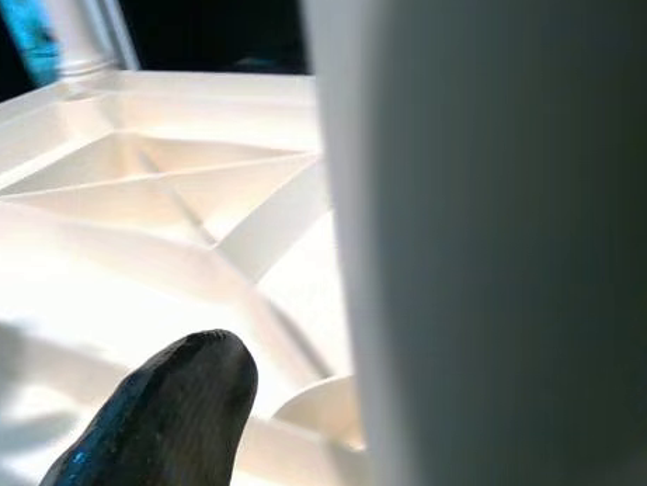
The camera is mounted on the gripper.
Question: How much more remote from the camera is the spot at pixel (254, 381) than the spot at pixel (184, 450)?
Answer: About 2.6 cm

Question: What distance separates the spot at pixel (247, 392) from the camera?
Answer: About 9.6 cm

Question: Distance of the spot at pixel (254, 385) from the lens?
Answer: About 10.1 cm

Question: I want to know how far the spot at pixel (184, 354) is from the camera.
Answer: About 8.6 cm

